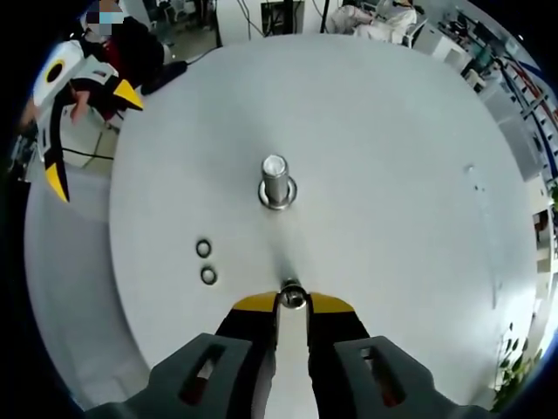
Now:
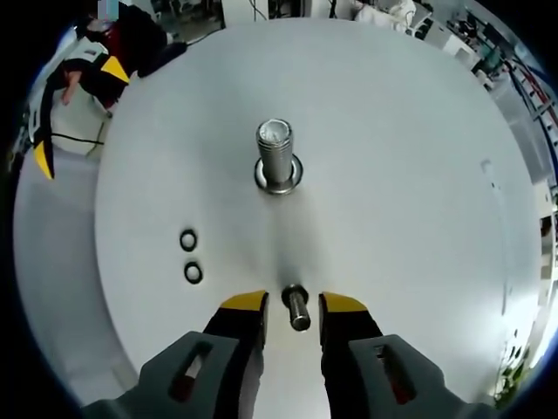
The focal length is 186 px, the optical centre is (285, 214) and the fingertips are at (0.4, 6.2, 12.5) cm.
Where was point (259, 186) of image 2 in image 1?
[261, 202]
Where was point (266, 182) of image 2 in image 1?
[267, 199]
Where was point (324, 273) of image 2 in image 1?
[319, 276]
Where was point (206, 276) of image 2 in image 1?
[220, 278]
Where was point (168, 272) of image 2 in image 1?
[185, 276]
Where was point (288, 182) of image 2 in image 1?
[285, 200]
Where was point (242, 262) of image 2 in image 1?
[252, 266]
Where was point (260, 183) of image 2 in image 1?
[262, 200]
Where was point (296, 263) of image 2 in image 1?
[296, 267]
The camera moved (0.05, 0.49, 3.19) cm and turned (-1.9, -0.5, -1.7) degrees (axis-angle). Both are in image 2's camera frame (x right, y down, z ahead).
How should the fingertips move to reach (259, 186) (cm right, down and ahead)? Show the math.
In image 1: (261, 202)
Lens distortion: small
With the camera's turn undone = (261, 202) rotated by (1.9, 0.5, 1.7) degrees = (263, 195)
Parallax in y = 195 − 186 = 9 px, too small to triangulate
Estimated depth ≈ 13.8 cm
Right of the camera = (x − centre x) × depth ÷ focal length = (259 − 285) × 13.8 ÷ 186 = -1.9 cm
Down from the camera = (y − centre y) × depth ÷ focal length = (186 − 214) × 13.8 ÷ 186 = -2.1 cm
Offset = (right, down, depth) − fingertips = (-1.9, -2.1, 13.8) − (0.4, 6.2, 12.5) = (-2.3, -8.3, 1.3) cm
Would closing now pinch that exact spot? no
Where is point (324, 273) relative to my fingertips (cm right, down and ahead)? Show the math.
In image 1: (319, 276)
Lens distortion: small
With the camera's turn undone = (319, 276) rotated by (1.9, 0.5, 1.7) degrees = (319, 270)
Parallax in x = 319 − 324 = -5 px, too small to triangulate
Estimated depth ≈ 13.7 cm
Right of the camera ≈ 3.1 cm
Down from the camera ≈ 4.6 cm
Offset = (right, down, depth) − fingertips = (3.1, 4.6, 13.7) − (0.4, 6.2, 12.5) = (2.7, -1.6, 1.2) cm
Would closing now pinch that exact spot? maybe
